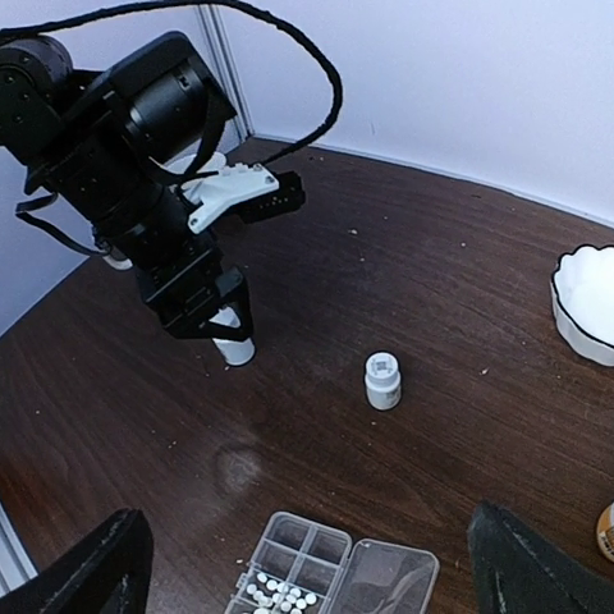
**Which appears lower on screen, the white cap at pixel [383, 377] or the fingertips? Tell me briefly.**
In the shot, the fingertips appear lower than the white cap at pixel [383, 377].

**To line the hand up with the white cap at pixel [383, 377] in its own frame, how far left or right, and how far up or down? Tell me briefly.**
Go 6.1 cm to the right and 10.1 cm down.

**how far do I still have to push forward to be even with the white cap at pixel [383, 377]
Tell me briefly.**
Around 22.1 cm to go.

